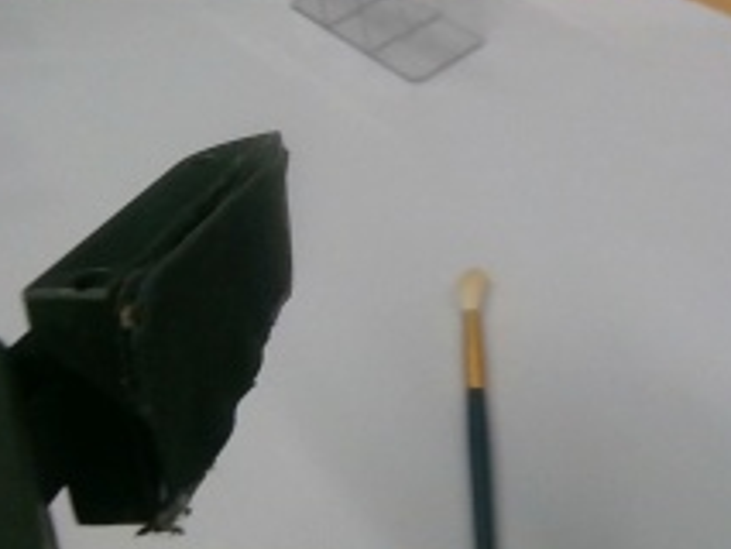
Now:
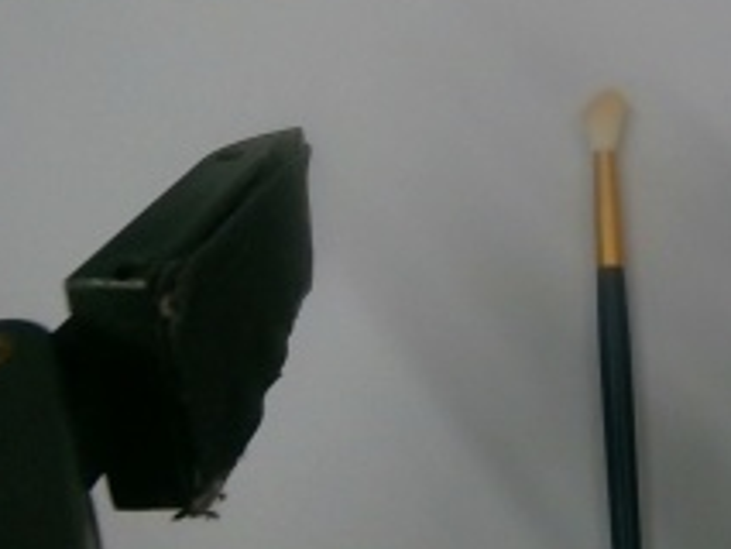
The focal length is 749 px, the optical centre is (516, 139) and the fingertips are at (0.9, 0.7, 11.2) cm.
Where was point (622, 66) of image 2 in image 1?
[486, 251]
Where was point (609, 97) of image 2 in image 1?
[474, 274]
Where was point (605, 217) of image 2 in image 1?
[472, 356]
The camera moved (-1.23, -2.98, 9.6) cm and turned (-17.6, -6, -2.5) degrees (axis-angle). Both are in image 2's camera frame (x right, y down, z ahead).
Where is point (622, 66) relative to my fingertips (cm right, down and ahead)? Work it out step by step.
Same point in image 1: (486, 251)
Lens distortion: small
Without the rotation = (486, 251) rotated by (17.6, 6, 2.5) degrees = (565, 19)
Shift in x = 565 - 622 = -57 px
Pixels from centre = 565 - 516 = 49 px
Depth = (focal length × move right - pixels from centre × move ahead) / shift = (749 × (-1.23) - 49 × 9.6) / (-57) = (-921.27 - 470.4) / (-57) = -1391.67 / (-57) = 24.4 cm
Right of the camera = (x - centre x) × depth / focal length = (622 - 516) × 24.4 / 749 = 3.5 cm
Down from the camera = (y - centre y) × depth / focal length = (66 - 139) × 24.4 / 749 = -2.4 cm
From the fingertips = (right, down, depth) - fingertips = (3.5, -2.4, 24.4) - (0.9, 0.7, 11.2) = (2.6, -3.1, 13.2) cm
Between the fingers? no
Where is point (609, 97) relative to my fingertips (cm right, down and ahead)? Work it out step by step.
Same point in image 1: (474, 274)
Lens distortion: small
Without the rotation = (474, 274) rotated by (17.6, 6, 2.5) degrees = (552, 42)
Shift in x = 552 - 609 = -57 px
Pixels from centre = 552 - 516 = 36 px
Depth = (focal length × move right - pixels from centre × move ahead) / shift = (749 × (-1.23) - 36 × 9.6) / (-57) = (-921.27 - 345.6) / (-57) = -1266.87 / (-57) = 22.2 cm
Right of the camera = (x - centre x) × depth / focal length = (609 - 516) × 22.2 / 749 = 2.8 cm
Down from the camera = (y - centre y) × depth / focal length = (97 - 139) × 22.2 / 749 = -1.2 cm
From the fingertips = (right, down, depth) - fingertips = (2.8, -1.2, 22.2) - (0.9, 0.7, 11.2) = (1.9, -1.9, 11.0) cm
Between the fingers? no
